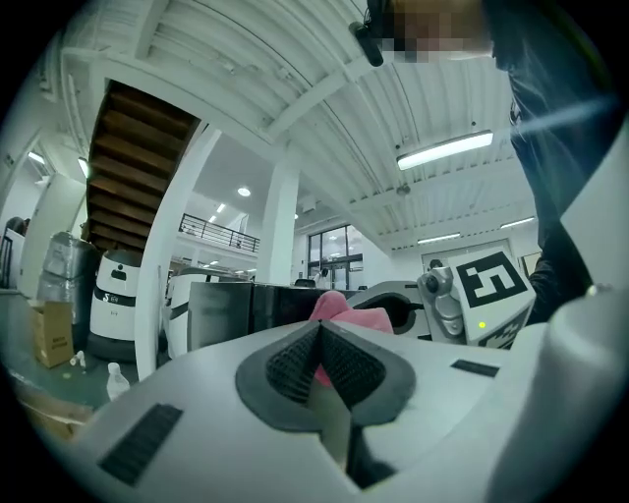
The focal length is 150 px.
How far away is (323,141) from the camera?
5.674 feet

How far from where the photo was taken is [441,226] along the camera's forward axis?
372.0 cm

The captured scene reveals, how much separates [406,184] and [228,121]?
284.9 centimetres

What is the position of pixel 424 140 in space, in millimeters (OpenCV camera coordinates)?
(1433, -1474, 1507)

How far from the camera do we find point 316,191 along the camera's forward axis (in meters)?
2.299

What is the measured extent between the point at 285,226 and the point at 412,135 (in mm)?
2003

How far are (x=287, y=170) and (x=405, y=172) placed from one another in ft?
6.331

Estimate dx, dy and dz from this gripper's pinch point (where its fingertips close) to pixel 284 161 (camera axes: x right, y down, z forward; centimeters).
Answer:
(-42.6, -110.7, 150.9)

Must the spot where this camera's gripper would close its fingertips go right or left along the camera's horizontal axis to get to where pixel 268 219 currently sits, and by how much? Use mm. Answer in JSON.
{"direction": "left", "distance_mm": 520}

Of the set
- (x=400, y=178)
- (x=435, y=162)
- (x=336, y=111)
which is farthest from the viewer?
(x=400, y=178)

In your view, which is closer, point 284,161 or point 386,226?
point 284,161

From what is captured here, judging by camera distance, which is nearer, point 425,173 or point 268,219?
point 268,219

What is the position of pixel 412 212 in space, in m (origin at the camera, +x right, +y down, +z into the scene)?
(2.336, -0.902, 3.319)

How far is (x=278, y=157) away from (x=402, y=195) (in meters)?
1.868

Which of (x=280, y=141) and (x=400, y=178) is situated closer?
(x=280, y=141)

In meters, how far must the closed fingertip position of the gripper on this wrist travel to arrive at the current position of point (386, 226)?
4.499

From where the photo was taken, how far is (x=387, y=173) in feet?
7.225

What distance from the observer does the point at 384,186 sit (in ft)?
8.213

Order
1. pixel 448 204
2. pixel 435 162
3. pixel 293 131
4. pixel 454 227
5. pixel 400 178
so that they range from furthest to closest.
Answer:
pixel 454 227, pixel 448 204, pixel 400 178, pixel 435 162, pixel 293 131

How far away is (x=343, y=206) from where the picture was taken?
2.743m

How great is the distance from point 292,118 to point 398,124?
1.272m

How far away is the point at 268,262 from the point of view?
1250mm

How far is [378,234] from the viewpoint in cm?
459.6

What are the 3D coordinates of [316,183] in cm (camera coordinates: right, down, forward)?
(-3.3, -98.1, 211.2)

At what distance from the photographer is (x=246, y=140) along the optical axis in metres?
1.363

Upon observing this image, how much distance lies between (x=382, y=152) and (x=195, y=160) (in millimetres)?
2271
